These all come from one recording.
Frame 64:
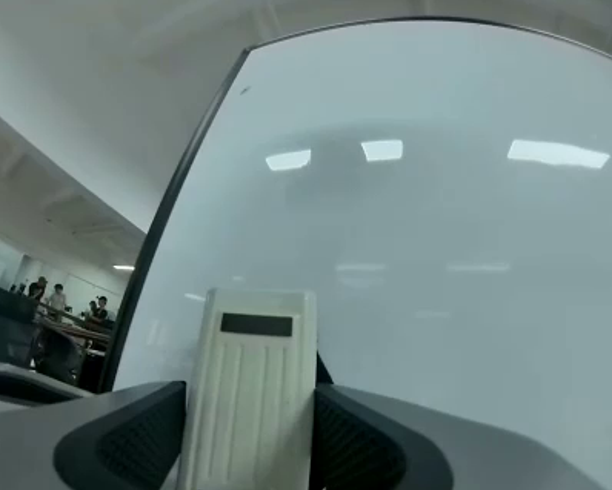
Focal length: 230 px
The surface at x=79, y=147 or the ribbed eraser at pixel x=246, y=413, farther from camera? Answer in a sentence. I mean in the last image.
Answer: Of the surface at x=79, y=147 and the ribbed eraser at pixel x=246, y=413, the one sitting further away is the surface at x=79, y=147.
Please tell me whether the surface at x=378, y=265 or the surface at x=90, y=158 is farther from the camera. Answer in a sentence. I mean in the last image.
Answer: Between the surface at x=378, y=265 and the surface at x=90, y=158, the one lying at greater depth is the surface at x=90, y=158.
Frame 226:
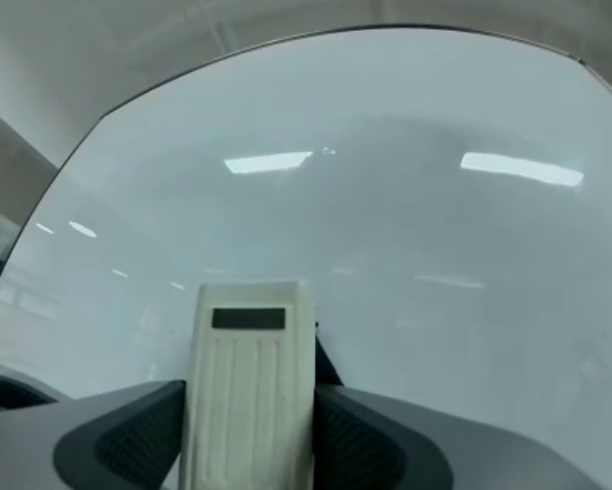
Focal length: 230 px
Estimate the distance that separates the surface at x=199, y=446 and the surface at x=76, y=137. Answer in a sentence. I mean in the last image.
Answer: The estimated distance from the surface at x=76, y=137 to the surface at x=199, y=446 is 124.1 inches.
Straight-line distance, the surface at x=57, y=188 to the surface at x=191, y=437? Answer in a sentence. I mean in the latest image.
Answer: The surface at x=57, y=188 and the surface at x=191, y=437 are 28.3 inches apart.
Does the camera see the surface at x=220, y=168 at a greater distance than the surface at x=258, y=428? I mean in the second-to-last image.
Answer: Yes
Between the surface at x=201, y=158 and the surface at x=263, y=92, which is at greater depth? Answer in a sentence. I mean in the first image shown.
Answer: In terms of distance to the camera, between the surface at x=201, y=158 and the surface at x=263, y=92 the larger belongs to the surface at x=263, y=92.
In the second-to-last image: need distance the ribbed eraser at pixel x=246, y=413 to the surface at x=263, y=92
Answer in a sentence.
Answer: In the real scene, the ribbed eraser at pixel x=246, y=413 and the surface at x=263, y=92 are separated by 15.5 inches, point to point.
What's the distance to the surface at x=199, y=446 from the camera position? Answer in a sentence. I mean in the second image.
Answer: The camera is separated from the surface at x=199, y=446 by 2.5 inches.
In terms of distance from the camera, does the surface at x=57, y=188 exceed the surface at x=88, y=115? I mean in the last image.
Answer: No
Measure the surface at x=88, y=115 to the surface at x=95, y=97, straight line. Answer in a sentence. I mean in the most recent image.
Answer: The estimated distance from the surface at x=95, y=97 to the surface at x=88, y=115 is 8.8 inches.
